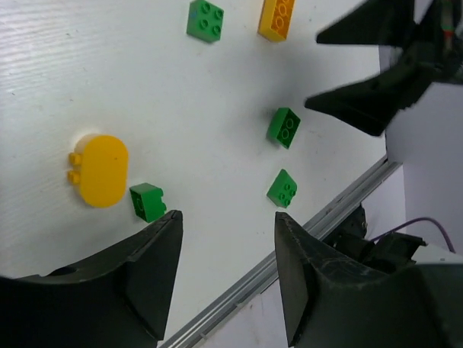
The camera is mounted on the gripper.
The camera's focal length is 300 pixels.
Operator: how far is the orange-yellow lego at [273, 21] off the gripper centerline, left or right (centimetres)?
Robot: About 4.6 cm to the right.
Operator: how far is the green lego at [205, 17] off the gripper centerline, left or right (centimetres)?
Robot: About 3.0 cm to the left.
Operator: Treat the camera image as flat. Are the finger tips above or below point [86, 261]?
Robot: The finger tips appear above point [86, 261] in the camera image.
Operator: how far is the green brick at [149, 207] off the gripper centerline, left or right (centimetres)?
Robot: About 8.1 cm to the left.
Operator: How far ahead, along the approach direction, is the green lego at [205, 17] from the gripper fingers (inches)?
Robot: Roughly 9.7 in.
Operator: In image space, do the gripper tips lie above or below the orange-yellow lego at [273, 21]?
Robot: In the 2D image, the gripper tips are below the orange-yellow lego at [273, 21].
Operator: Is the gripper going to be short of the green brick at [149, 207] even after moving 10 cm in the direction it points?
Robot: no
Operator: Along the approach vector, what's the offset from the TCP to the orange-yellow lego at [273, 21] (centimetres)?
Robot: 30.5 cm along the approach axis.
